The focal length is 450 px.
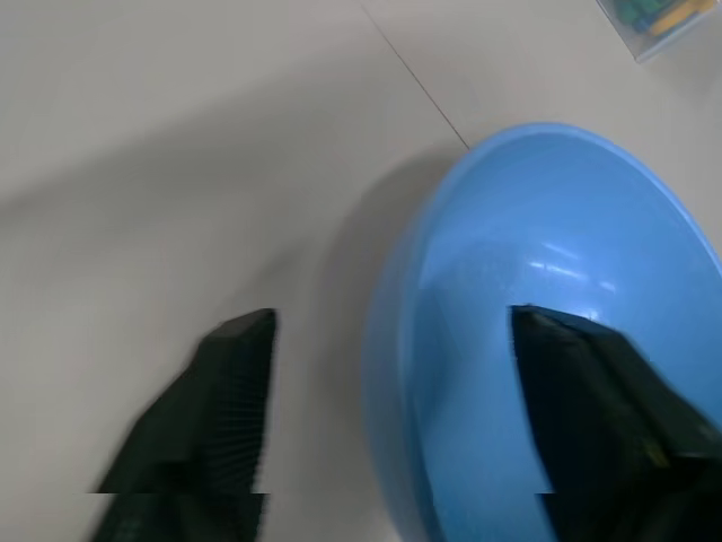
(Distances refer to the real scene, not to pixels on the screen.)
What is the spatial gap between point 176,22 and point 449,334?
0.440 ft

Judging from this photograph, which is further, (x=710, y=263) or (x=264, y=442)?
(x=710, y=263)

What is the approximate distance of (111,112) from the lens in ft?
0.40

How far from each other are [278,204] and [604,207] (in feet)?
0.39

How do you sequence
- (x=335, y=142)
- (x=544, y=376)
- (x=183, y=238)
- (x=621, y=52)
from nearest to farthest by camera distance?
1. (x=544, y=376)
2. (x=183, y=238)
3. (x=335, y=142)
4. (x=621, y=52)

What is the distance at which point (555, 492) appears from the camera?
0.259ft

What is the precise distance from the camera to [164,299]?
0.379 ft

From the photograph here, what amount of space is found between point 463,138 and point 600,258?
0.244ft

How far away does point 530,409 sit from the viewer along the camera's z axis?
9.1cm

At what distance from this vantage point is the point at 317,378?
116 millimetres

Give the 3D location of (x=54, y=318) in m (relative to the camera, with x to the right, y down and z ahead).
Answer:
(-0.071, 0.011, 0.103)

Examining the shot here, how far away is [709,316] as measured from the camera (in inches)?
6.57

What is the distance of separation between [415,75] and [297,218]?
92 millimetres

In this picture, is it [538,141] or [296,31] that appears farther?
[296,31]

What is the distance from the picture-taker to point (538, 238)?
0.547 feet

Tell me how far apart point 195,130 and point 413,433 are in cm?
10.7

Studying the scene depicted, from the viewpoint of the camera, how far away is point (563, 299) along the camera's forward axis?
0.570 feet

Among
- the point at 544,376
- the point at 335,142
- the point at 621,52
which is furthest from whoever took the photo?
the point at 621,52

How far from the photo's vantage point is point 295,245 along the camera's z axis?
13.8 centimetres

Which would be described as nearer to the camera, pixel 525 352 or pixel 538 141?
pixel 525 352

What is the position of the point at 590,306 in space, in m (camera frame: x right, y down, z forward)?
(0.094, 0.014, 0.177)

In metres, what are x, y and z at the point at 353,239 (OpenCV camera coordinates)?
(-0.001, -0.010, 0.149)

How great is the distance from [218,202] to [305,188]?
0.03 metres
